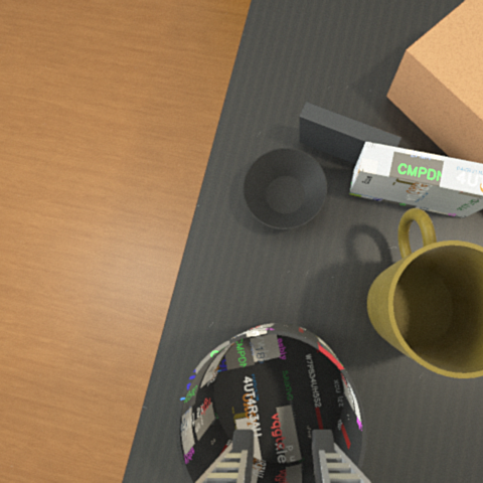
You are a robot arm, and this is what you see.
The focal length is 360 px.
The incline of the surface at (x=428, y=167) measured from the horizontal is 0°.
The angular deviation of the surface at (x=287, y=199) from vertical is 90°.
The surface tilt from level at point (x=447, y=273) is 87°.
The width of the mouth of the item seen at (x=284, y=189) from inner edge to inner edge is 0.08 m.
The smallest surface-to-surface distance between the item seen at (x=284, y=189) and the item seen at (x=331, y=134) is 0.02 m.
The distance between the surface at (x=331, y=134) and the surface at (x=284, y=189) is 0.07 m.
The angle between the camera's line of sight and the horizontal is 77°.
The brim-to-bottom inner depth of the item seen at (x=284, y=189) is 0.02 m.
